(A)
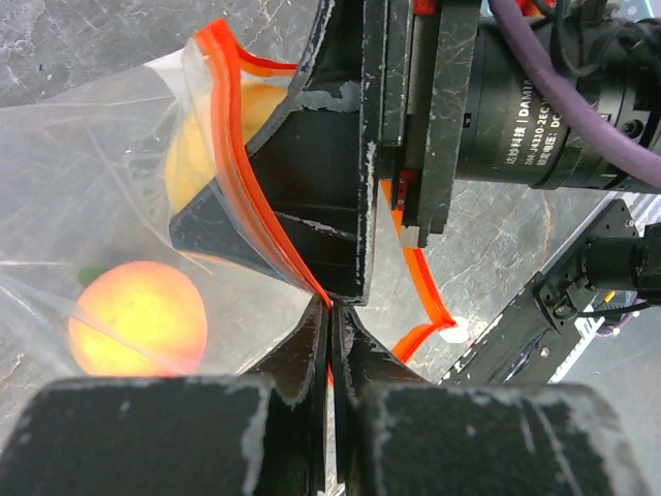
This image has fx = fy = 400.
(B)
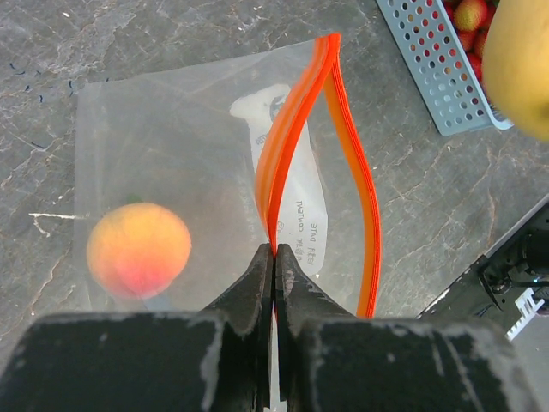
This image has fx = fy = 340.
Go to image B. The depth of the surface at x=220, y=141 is 34.8 centimeters.
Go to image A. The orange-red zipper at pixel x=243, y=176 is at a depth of 12.4 centimeters.
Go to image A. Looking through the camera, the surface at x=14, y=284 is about 26.4 centimeters away.
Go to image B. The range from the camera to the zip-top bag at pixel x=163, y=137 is 33.0 centimeters.
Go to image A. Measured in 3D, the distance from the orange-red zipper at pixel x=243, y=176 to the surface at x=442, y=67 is 6.5 centimeters.
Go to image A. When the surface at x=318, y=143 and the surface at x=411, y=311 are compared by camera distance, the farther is the surface at x=411, y=311.
